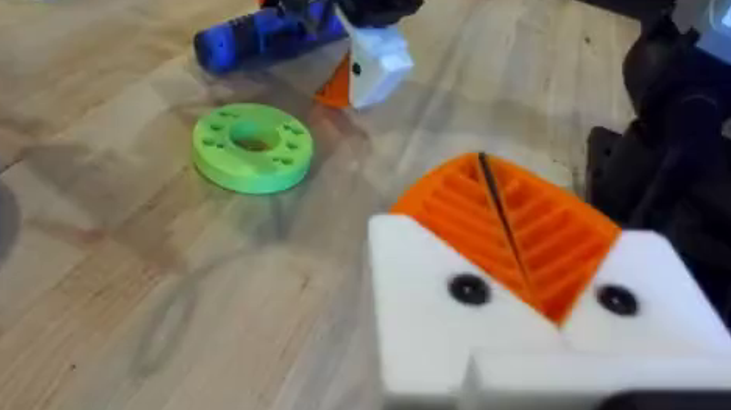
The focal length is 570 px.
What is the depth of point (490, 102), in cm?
57.2
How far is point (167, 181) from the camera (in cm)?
39.1
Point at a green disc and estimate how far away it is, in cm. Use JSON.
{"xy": [251, 141], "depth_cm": 43.5}
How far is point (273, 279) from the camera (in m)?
0.345
